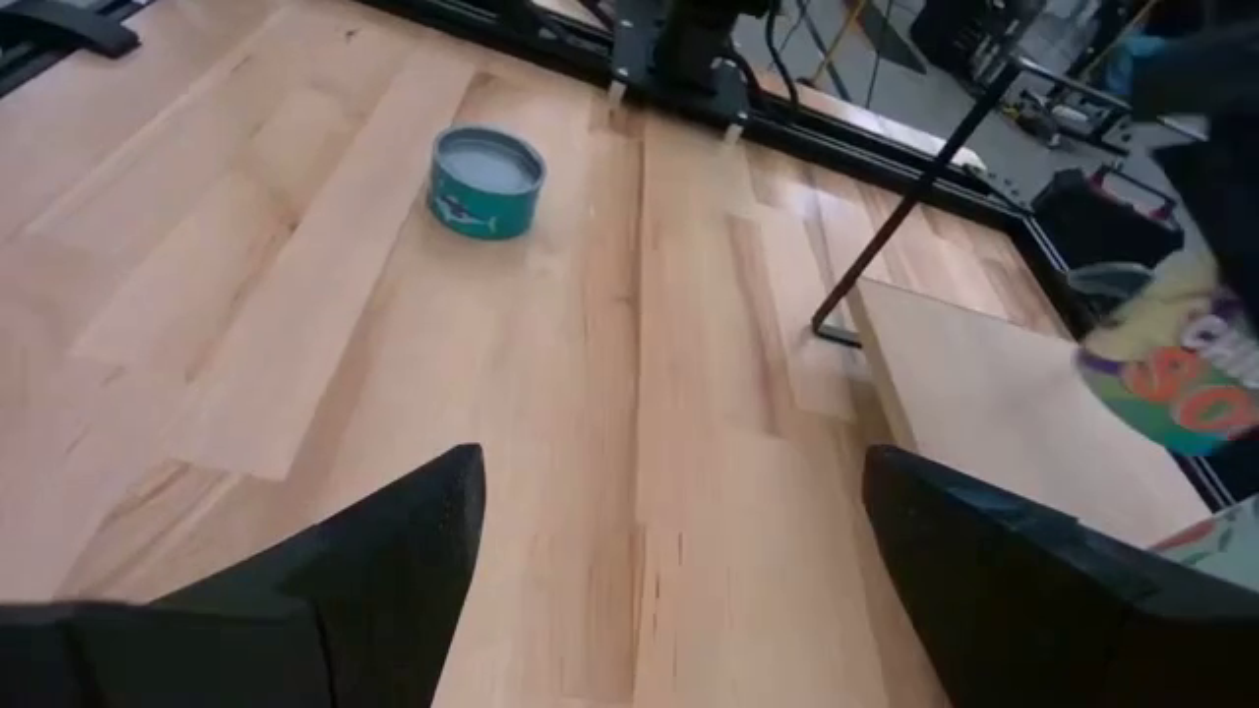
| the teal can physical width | 6 centimetres |
